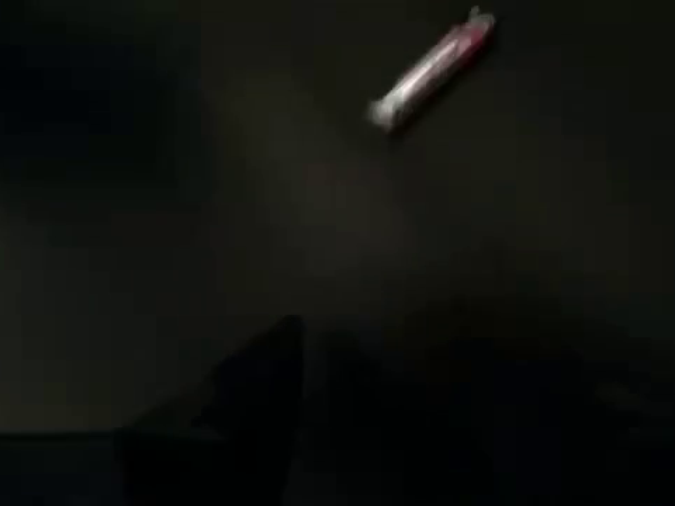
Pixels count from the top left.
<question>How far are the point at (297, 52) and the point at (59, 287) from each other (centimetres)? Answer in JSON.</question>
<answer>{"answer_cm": 10.9}</answer>
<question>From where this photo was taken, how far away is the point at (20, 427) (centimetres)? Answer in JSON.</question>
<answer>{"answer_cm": 14.2}</answer>
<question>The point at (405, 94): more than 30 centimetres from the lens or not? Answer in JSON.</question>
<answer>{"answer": false}</answer>
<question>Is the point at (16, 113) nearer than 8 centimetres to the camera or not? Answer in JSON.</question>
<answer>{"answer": false}</answer>
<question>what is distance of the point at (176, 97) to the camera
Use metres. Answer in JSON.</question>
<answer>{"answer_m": 0.151}</answer>
